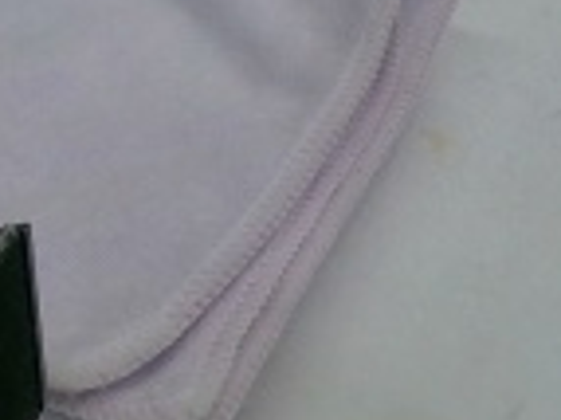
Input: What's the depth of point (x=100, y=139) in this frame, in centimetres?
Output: 19.9cm
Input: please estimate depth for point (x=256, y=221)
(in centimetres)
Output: 17.6cm
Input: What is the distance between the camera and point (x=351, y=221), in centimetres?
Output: 21.0cm
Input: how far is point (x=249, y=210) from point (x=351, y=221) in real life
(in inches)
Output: 1.5in
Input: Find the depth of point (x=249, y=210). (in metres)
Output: 0.179m
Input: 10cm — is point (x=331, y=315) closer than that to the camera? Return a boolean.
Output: False
